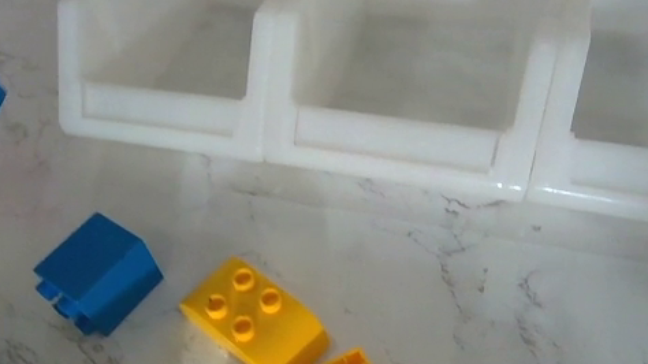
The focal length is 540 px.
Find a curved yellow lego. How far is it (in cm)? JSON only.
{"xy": [255, 317], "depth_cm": 22.0}
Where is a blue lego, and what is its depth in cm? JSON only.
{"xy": [98, 271], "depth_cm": 22.7}
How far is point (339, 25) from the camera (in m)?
0.300
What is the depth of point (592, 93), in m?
0.300
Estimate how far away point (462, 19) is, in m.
0.352
